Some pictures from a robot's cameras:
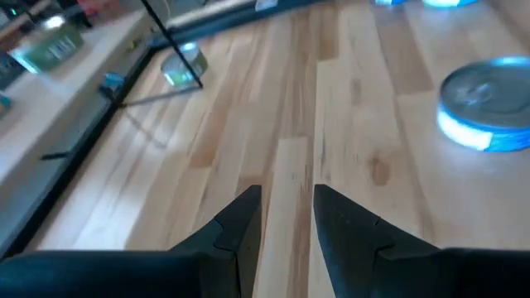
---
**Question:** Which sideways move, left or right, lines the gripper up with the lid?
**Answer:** Right

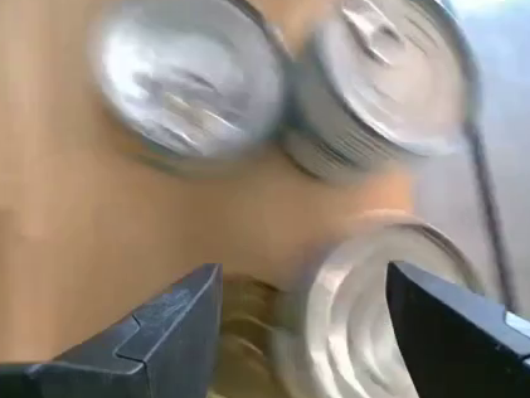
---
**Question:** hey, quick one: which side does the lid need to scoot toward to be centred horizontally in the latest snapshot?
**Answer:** Left

